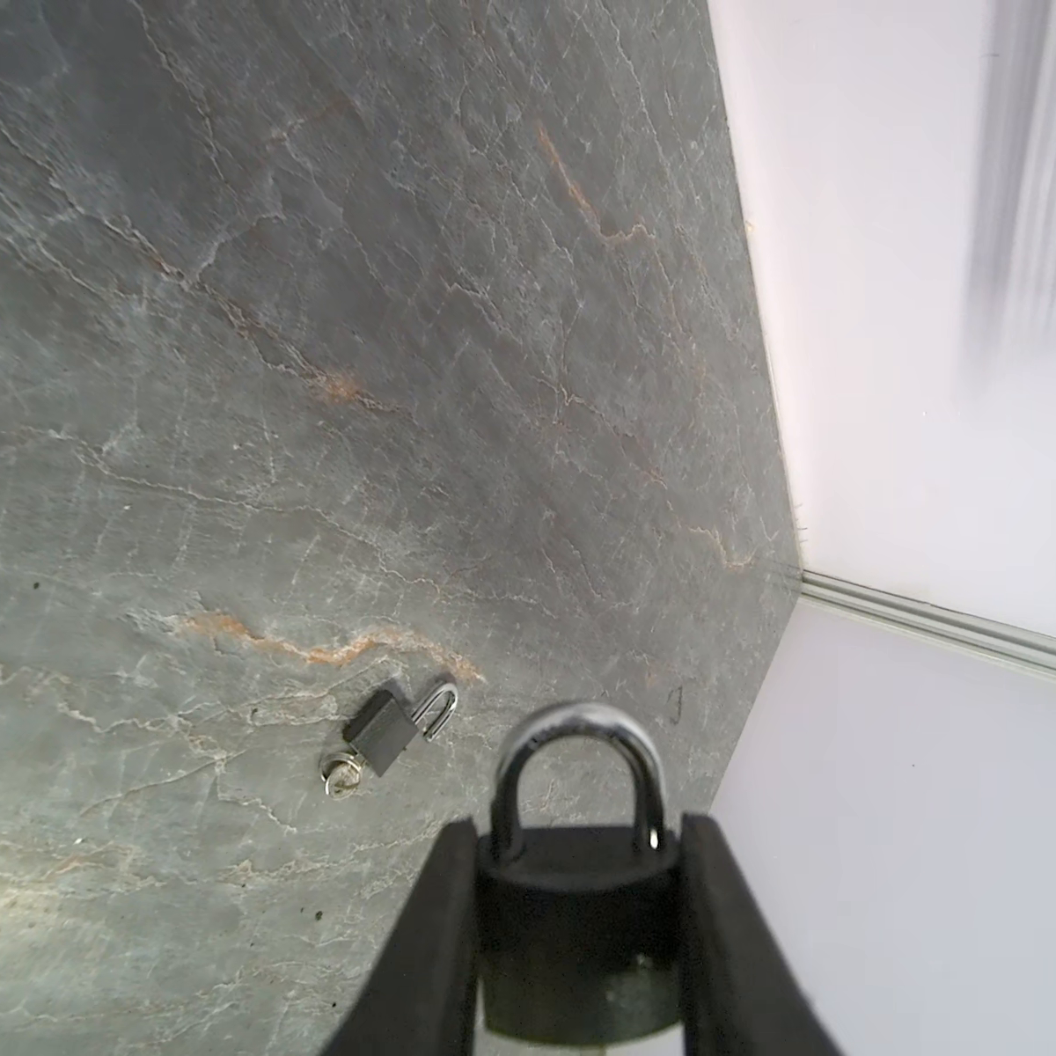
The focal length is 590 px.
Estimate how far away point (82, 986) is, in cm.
21.9
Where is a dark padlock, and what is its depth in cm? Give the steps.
Pixel: (575, 889)
Edges: (478, 875), (676, 873)
Apparent span = √((676 - 478)² + (875 - 873)²) = 198 px
Physical span ≈ 2.7 cm
Depth = focal length × physical span / apparent span = 590 × 2.7 / 198 = 8.0 cm
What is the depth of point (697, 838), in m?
0.086
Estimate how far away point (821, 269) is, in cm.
53.8
